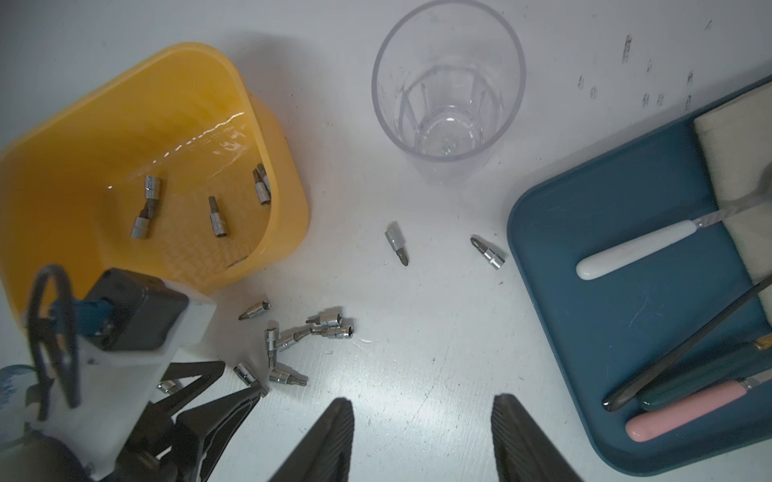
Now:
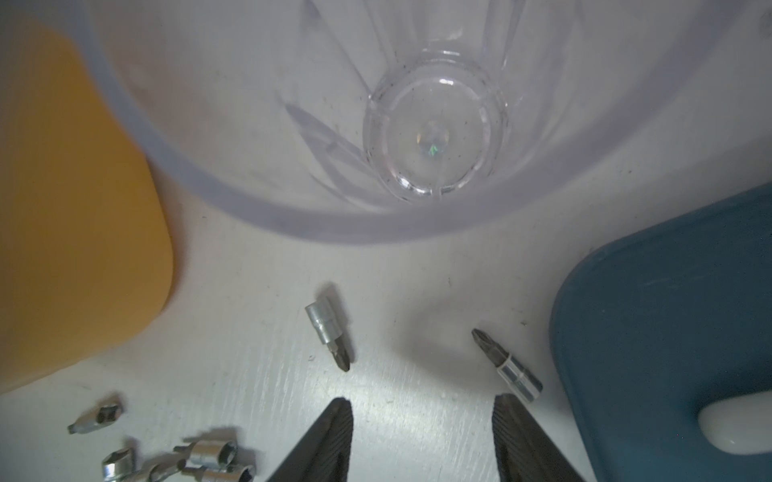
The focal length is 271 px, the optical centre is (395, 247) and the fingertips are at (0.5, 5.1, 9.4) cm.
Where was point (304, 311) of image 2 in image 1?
[383, 235]
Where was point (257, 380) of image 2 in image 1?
[354, 279]
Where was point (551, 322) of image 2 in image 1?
[508, 230]
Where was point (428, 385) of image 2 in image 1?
[449, 269]
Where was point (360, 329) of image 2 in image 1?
[411, 244]
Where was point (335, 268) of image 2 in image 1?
[398, 213]
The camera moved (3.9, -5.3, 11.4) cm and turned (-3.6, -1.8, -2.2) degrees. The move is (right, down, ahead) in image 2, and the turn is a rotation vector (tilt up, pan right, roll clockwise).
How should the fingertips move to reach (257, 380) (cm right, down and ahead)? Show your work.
Match in image 1: (354, 279)
Lens distortion: small
With the camera's turn undone = (354, 279) rotated by (3.6, 1.8, 2.2) degrees = (362, 260)
Disparity in y = 260 - 380 = -120 px
Pixels from centre = 260 - 247 = 13 px
Depth = (focal length * move down - pixels from centre * move ahead) / disparity = (271 * (-5.3) - 13 * 11.4) / (-120) = (-1436.3 - 148.2) / (-120) = -1584.5 / (-120) = 13.2 cm
Right of the camera ~ -6.8 cm
Down from the camera ~ 6.1 cm
Offset = (right, down, depth) - fingertips = (-6.8, 6.1, 13.2) - (0.5, 5.1, 9.4) = (-7.3, 1.0, 3.8) cm
Would the fingertips close on that exact spot? no
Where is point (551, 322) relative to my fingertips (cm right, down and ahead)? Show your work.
Match in image 1: (508, 230)
Lens distortion: small
With the camera's turn undone = (508, 230) rotated by (3.6, 1.8, 2.2) degrees = (520, 217)
Disparity in y = 217 - 322 = -105 px
Pixels from centre = 217 - 247 = -30 px
Depth = (focal length * move down - pixels from centre * move ahead) / disparity = (271 * (-5.3) - (-30) * 11.4) / (-105) = (-1436.3 - (-342)) / (-105) = -1094.3 / (-105) = 10.4 cm
Right of the camera ~ 5.9 cm
Down from the camera ~ 2.7 cm
Offset = (right, down, depth) - fingertips = (5.9, 2.7, 10.4) - (0.5, 5.1, 9.4) = (5.4, -2.4, 1.0) cm
Would the fingertips close on that exact spot? no
